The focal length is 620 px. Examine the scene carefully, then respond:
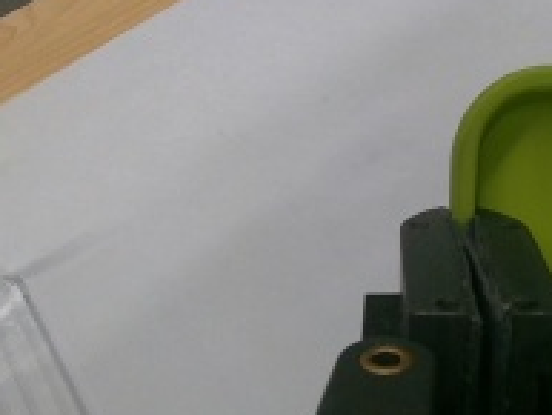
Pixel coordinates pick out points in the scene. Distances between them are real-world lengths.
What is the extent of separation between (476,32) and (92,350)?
229mm

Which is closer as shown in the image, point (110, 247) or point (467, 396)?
point (467, 396)

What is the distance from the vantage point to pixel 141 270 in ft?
0.923

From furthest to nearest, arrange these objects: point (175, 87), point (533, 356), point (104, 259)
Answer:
1. point (175, 87)
2. point (104, 259)
3. point (533, 356)

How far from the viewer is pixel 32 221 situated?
0.310 metres

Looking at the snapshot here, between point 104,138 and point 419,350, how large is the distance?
11.04 inches

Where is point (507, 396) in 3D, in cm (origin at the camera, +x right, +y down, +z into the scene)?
(2.7, 2.2, 6.7)

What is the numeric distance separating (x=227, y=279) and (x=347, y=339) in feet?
0.194

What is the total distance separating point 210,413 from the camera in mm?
240

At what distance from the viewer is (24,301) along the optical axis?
0.286 metres

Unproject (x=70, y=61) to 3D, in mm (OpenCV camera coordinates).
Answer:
(-117, -85, 393)

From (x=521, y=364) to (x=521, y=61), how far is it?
254 millimetres

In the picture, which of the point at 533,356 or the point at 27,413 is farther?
the point at 27,413

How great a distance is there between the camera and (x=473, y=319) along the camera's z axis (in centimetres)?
6.9

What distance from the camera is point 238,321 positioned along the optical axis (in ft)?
0.841

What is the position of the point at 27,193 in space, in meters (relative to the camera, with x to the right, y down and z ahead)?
(-0.114, -0.006, 0.320)

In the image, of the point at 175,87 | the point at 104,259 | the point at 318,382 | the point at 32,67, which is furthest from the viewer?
the point at 32,67

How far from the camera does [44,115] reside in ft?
1.127

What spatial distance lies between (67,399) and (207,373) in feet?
0.181

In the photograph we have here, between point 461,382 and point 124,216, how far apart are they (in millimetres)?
244

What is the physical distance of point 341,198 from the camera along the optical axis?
0.896ft

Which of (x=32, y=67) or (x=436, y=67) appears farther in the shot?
(x=32, y=67)

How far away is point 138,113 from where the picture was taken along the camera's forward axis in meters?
0.329
